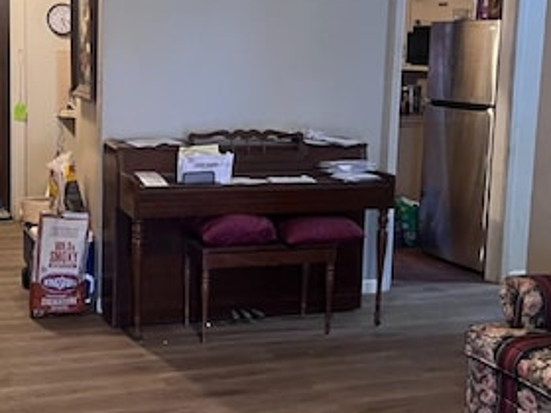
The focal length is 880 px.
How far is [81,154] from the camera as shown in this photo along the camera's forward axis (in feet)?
16.1

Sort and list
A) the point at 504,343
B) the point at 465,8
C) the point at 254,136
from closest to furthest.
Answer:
the point at 504,343 < the point at 254,136 < the point at 465,8

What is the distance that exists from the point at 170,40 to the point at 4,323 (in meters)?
1.68

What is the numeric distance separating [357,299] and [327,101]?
112 cm

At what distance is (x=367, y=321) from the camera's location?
4.77 meters

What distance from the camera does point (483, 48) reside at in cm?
554

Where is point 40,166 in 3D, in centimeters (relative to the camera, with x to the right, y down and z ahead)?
(-184, -31, 672)

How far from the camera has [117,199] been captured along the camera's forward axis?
4380mm

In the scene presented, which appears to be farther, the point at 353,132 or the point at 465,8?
the point at 465,8

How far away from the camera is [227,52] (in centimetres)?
463

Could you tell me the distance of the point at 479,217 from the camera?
569 cm

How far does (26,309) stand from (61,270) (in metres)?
0.35

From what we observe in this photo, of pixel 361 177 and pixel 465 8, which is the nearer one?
pixel 361 177

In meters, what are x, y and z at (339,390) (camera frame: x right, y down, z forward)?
(0.26, 0.77, 3.78)

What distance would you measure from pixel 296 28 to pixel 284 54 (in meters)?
0.15

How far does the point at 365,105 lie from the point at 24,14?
2.93 meters

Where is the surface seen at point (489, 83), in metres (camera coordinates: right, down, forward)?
(1.31, -0.77, 5.53)

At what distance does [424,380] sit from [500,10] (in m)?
2.67

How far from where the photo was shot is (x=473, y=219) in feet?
18.8

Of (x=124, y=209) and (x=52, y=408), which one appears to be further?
(x=124, y=209)

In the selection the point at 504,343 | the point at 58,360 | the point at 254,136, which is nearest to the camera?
the point at 504,343

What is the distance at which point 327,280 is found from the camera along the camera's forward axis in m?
4.38

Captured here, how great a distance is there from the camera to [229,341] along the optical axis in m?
4.35
